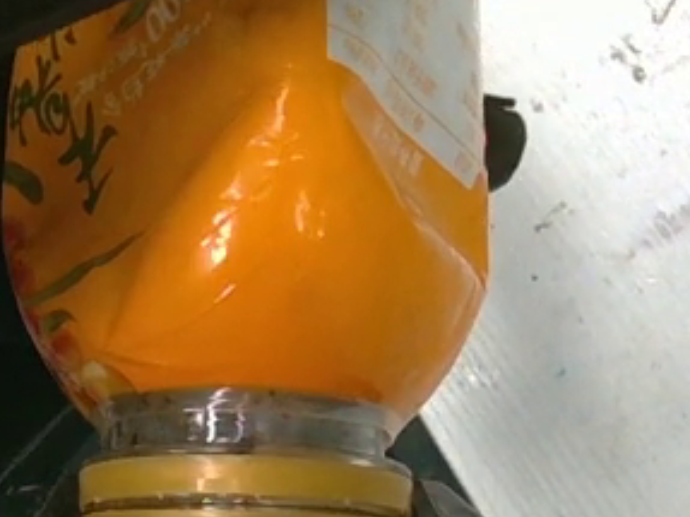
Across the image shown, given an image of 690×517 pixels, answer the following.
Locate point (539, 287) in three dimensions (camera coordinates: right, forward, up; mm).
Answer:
(67, 370, -11)

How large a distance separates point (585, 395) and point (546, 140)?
0.291 ft

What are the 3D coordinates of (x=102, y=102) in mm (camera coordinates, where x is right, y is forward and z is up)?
(-28, 121, 18)

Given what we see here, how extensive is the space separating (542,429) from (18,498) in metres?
0.270

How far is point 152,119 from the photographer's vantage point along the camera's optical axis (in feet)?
0.386

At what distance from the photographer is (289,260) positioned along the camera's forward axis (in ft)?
0.362

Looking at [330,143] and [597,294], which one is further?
[597,294]

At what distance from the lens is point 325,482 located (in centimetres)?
11.1

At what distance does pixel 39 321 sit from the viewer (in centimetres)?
12.2

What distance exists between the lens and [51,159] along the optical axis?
0.124 meters

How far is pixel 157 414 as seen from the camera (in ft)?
0.371

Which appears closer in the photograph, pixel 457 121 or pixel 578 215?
pixel 457 121

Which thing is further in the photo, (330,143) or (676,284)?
(676,284)

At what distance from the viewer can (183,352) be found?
0.111 m

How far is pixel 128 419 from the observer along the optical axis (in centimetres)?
11.5

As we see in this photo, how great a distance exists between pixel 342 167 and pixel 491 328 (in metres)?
0.270

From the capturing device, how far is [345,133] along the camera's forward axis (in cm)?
11.3

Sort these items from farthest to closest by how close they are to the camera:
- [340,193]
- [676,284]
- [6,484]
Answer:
[676,284] > [6,484] > [340,193]

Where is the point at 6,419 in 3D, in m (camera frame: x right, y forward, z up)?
(-0.054, 0.161, -0.026)

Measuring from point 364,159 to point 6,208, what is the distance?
46mm

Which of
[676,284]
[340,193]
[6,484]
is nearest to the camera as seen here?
[340,193]

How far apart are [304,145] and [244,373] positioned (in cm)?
2.5

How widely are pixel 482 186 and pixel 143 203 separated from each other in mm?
43
